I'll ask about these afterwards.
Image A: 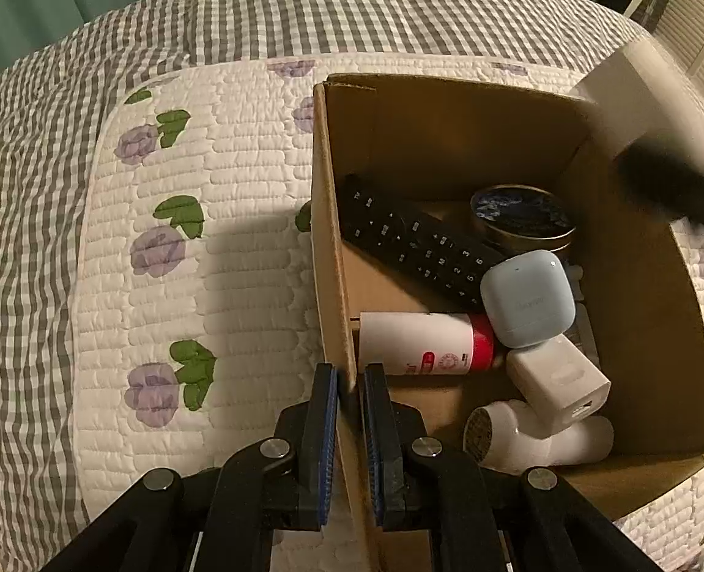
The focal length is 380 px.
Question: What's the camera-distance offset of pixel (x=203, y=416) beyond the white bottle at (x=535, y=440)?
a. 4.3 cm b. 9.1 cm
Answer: a.

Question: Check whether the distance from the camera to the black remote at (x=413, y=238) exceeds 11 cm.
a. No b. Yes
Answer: b.

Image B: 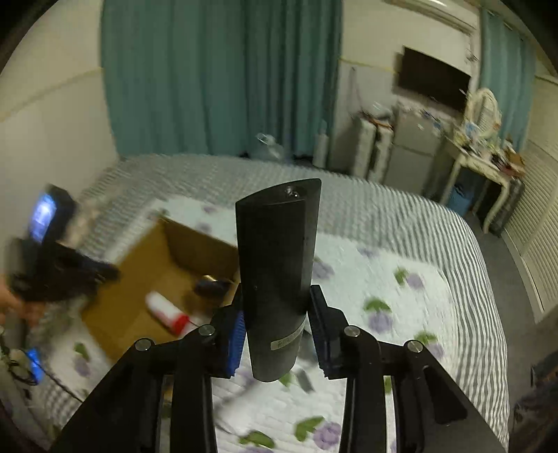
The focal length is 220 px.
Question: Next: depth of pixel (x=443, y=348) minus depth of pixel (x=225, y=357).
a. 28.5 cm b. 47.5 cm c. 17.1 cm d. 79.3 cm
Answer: c.

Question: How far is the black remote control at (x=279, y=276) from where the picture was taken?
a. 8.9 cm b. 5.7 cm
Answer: a.

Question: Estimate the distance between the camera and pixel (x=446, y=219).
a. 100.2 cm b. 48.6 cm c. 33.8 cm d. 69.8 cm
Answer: b.

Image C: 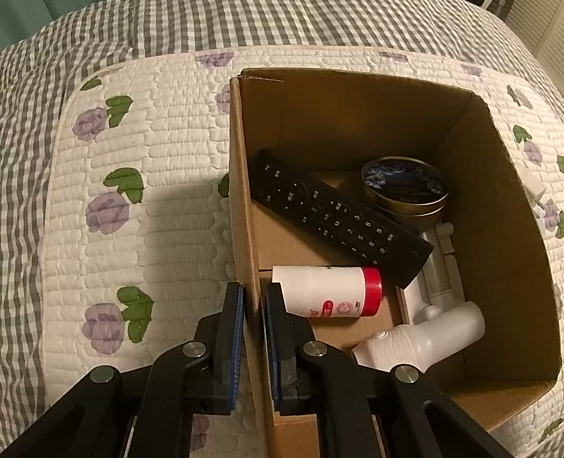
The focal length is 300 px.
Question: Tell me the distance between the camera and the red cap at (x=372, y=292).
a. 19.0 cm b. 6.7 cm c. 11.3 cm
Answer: a.

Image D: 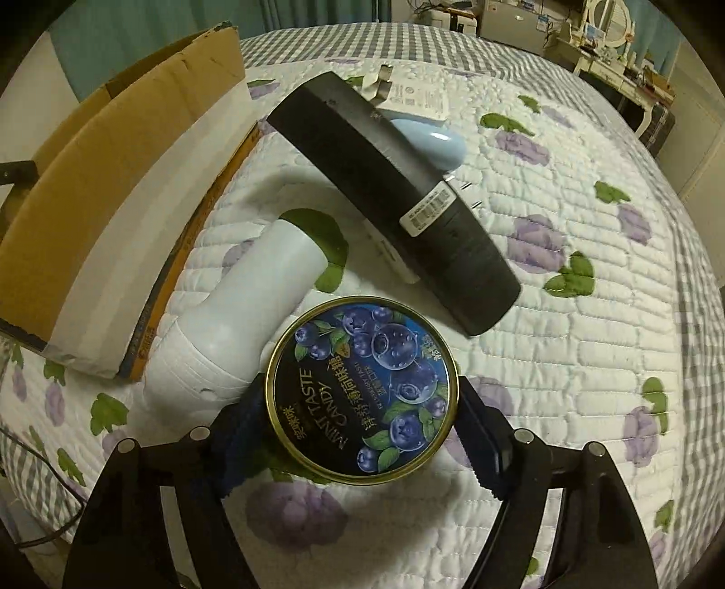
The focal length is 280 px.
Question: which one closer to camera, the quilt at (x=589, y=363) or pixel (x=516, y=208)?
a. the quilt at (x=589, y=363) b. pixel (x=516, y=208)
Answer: a.

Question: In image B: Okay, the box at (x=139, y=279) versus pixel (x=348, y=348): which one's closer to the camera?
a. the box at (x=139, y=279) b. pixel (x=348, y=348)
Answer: b.

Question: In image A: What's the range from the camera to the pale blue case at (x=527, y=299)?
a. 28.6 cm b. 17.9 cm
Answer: b.

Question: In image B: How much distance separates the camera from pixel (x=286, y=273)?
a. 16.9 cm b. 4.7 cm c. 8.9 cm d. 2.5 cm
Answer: c.

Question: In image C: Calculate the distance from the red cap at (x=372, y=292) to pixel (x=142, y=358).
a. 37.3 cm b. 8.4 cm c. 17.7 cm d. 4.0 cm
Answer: c.

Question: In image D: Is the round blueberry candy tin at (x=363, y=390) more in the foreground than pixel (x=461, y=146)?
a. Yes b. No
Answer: a.

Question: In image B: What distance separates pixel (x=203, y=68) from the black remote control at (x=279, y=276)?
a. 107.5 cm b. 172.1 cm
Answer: b.

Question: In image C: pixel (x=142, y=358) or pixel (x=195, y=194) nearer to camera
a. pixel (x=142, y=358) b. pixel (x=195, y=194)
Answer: a.

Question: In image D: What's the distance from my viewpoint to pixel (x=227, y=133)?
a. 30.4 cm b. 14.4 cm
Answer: b.

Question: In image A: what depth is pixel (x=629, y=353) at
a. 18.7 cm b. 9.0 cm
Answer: a.

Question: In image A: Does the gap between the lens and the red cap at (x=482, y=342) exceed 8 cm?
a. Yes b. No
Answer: a.

